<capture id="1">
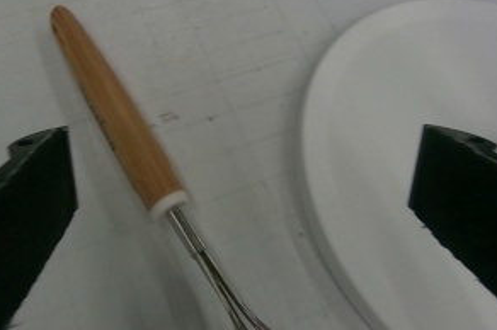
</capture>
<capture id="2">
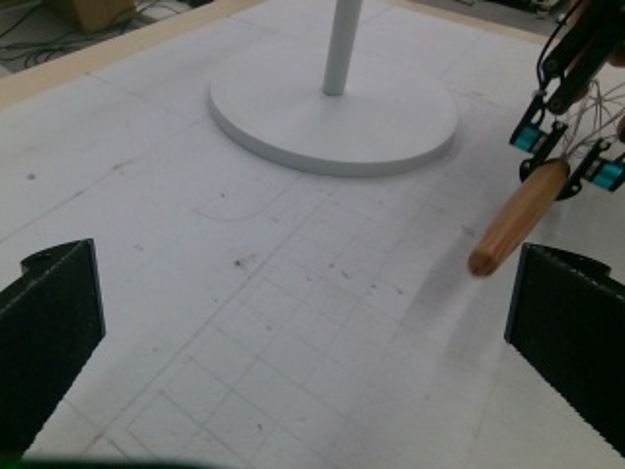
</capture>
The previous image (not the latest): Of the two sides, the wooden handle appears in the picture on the left.
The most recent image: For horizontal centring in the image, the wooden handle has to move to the left.
